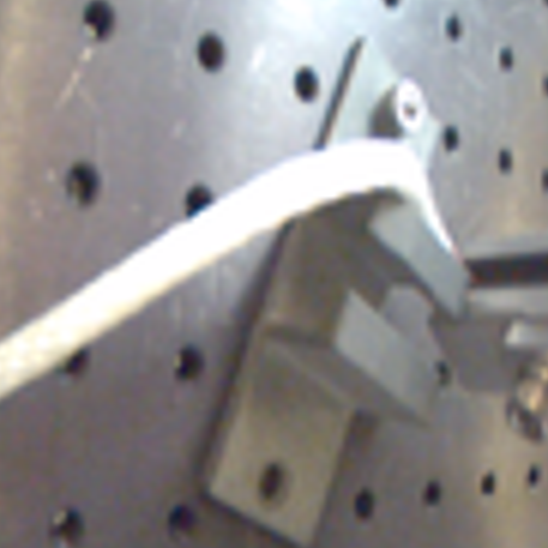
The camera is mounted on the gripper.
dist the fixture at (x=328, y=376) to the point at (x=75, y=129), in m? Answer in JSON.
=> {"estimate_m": 0.063}
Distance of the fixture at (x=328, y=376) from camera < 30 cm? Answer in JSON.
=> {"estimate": true}
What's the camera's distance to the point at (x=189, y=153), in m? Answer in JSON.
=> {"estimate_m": 0.127}
